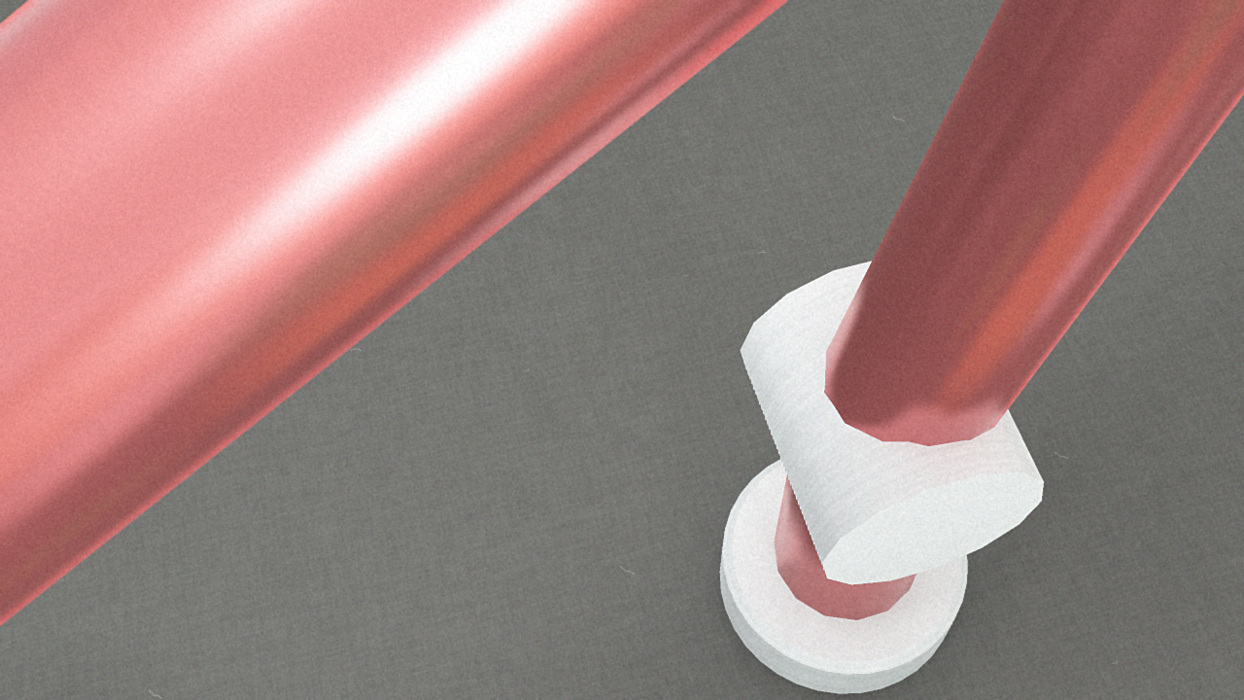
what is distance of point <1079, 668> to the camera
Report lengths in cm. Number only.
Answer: 61.1
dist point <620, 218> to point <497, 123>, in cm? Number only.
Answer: 56.8
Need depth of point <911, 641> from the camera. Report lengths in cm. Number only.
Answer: 58.3
